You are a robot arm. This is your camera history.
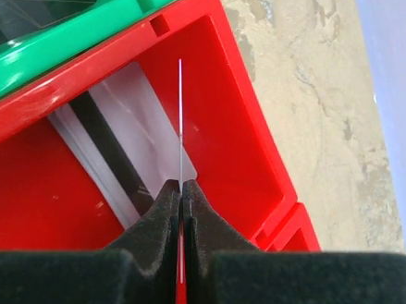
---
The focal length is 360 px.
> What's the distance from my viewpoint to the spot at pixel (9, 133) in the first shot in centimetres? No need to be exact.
10
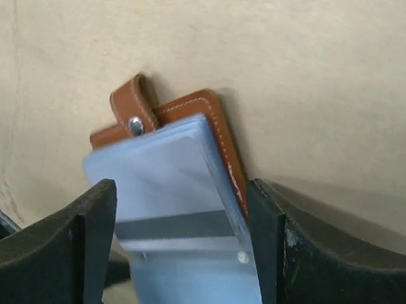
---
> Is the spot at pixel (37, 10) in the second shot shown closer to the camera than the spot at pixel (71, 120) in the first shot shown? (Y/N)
N
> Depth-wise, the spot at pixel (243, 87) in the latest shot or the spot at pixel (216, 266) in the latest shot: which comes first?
spot at pixel (243, 87) in the latest shot
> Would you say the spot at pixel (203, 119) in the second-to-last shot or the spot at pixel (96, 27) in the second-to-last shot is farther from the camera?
spot at pixel (203, 119) in the second-to-last shot
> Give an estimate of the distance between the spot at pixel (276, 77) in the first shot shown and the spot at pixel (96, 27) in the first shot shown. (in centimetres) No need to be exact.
21
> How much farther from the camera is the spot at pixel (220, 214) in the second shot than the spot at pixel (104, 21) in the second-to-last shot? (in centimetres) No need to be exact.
4
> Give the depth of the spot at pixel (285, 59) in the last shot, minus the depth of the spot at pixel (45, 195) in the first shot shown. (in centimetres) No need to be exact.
-5
